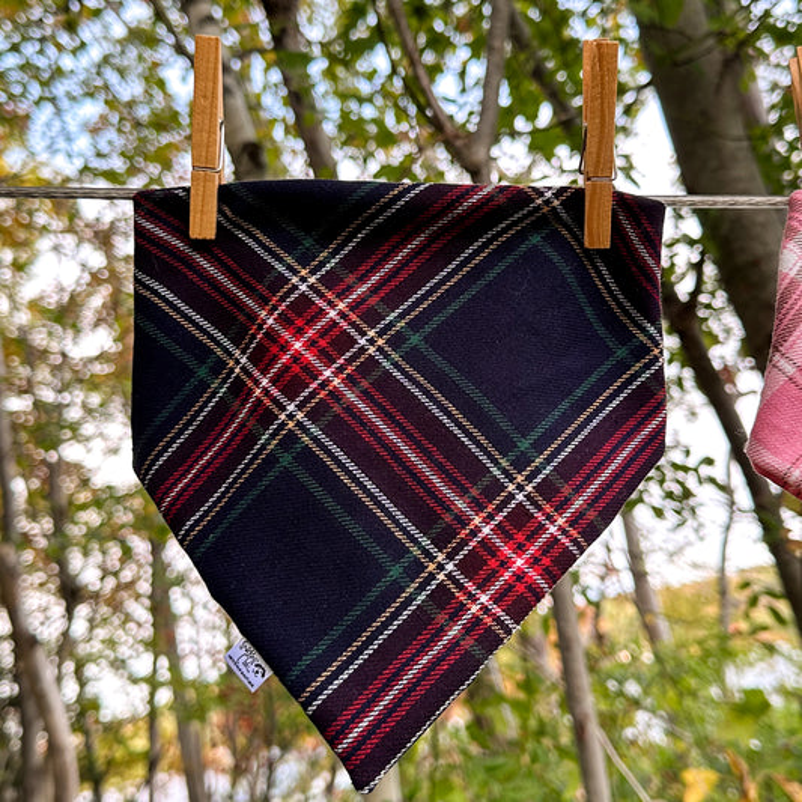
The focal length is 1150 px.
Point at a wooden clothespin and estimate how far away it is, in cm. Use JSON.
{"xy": [599, 137], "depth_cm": 41.1}
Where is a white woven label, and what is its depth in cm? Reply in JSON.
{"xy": [247, 665], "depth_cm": 41.4}
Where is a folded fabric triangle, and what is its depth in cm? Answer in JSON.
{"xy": [390, 425], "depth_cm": 41.0}
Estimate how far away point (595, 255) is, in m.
0.422
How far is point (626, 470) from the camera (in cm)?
41.5
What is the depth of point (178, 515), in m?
0.411
